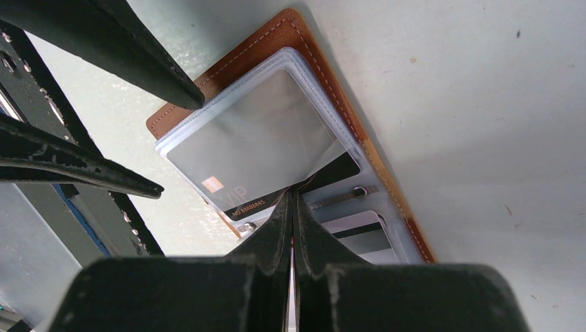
How far is the point at (x=119, y=207) beyond the point at (x=193, y=29) as seen from the camera, in mm? Digits only.
96

How far is the point at (x=204, y=247) beyond the point at (x=348, y=48) as seen from the camera, in mm? Digits only.
101

How far is the point at (x=198, y=211) beyond the point at (x=530, y=203) as seen from the camera, in mm? Digits only.
81

Camera distance of the point at (x=376, y=211), in mm? Digits only.
128

